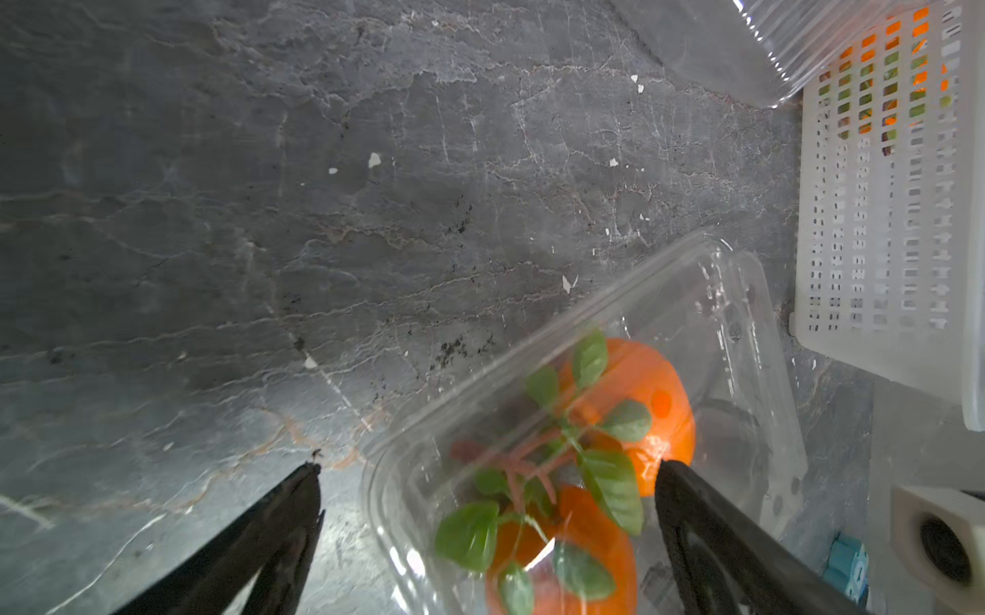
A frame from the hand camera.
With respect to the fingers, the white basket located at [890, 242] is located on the right.
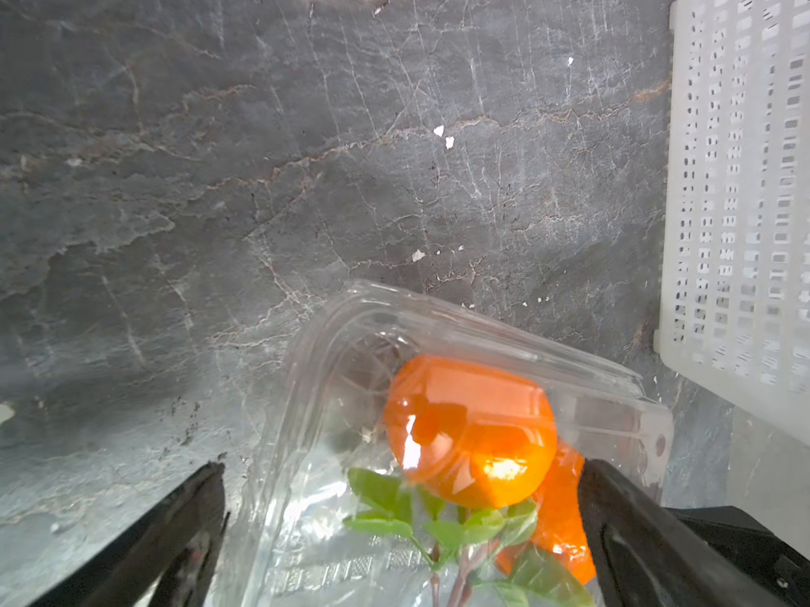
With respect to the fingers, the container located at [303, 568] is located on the left.
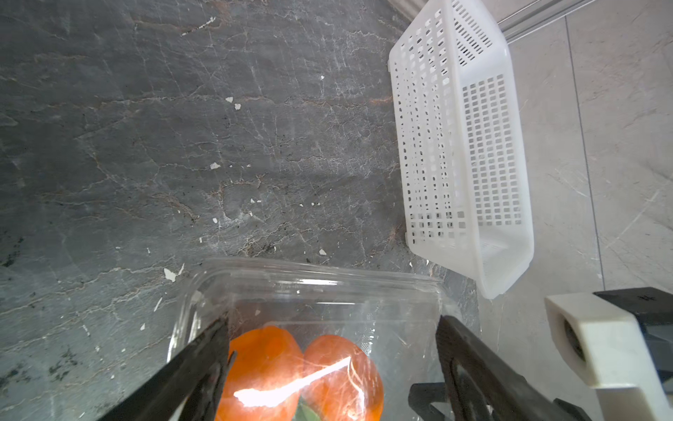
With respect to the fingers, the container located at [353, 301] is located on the right.
